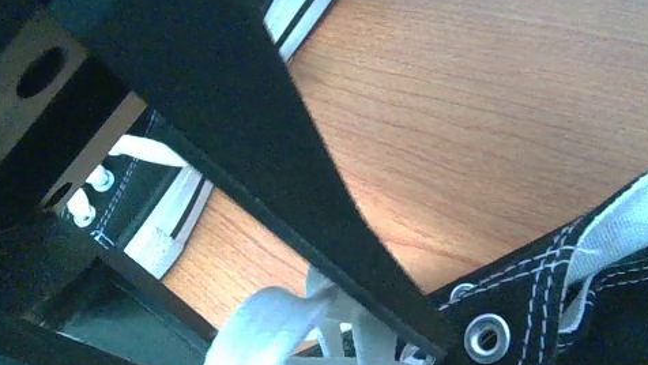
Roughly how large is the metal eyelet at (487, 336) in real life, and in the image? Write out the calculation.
Actual size ≈ 1.0 cm
Opposite edges: (487, 313), (487, 364)
Apparent size = 364 − 313 = 51 px
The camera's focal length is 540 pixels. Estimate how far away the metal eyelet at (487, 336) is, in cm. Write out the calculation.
Depth = focal length × actual size ÷ apparent size = 540 × 1.0 ÷ 51 = 10.6 cm
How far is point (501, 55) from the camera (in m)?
0.197
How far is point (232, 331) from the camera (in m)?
0.074
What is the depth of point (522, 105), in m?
0.187
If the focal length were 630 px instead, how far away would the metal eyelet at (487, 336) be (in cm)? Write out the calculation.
Depth = focal length × actual size ÷ apparent size = 630 × 1.0 ÷ 51 = 12.4 cm
